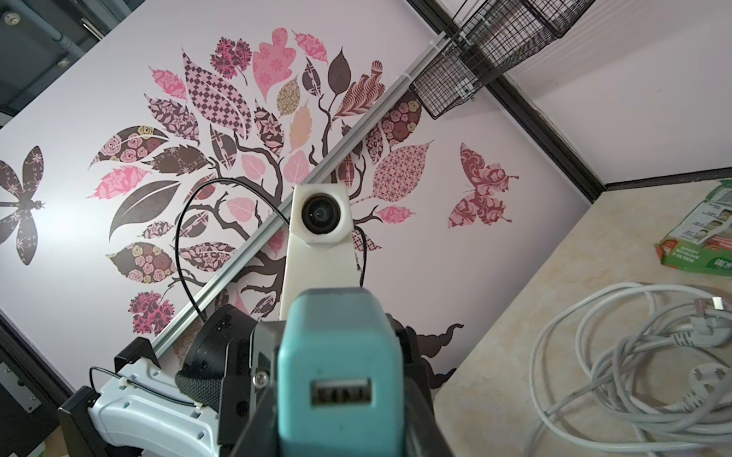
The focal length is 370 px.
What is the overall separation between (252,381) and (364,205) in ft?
2.028

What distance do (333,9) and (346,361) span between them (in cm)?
82.8

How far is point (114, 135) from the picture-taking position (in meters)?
0.688

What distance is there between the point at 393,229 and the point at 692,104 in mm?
515

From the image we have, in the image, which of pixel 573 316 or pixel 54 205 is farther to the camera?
pixel 54 205

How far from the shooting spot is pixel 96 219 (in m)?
0.688

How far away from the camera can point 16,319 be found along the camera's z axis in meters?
0.668

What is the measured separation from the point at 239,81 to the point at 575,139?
28.19 inches

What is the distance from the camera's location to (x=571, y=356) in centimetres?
55.3

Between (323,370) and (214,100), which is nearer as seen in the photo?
(323,370)

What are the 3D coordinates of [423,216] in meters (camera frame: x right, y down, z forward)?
(0.119, -0.028, 0.800)

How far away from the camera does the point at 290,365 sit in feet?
0.248

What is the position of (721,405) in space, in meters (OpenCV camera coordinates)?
(0.310, 0.143, 0.362)

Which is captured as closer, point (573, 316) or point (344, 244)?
point (344, 244)

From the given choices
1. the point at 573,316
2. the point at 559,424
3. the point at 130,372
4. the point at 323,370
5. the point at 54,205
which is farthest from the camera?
the point at 54,205

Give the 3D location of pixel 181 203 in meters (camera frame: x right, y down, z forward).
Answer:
(-0.374, -0.049, 0.714)

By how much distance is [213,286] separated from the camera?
708 millimetres

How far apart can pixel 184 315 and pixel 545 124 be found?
83.4cm

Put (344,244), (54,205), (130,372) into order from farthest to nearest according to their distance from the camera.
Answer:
(54,205), (130,372), (344,244)

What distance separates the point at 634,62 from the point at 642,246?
0.268 m

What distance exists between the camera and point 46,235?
0.673m

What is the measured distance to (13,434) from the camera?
726mm

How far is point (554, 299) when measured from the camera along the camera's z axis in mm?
664
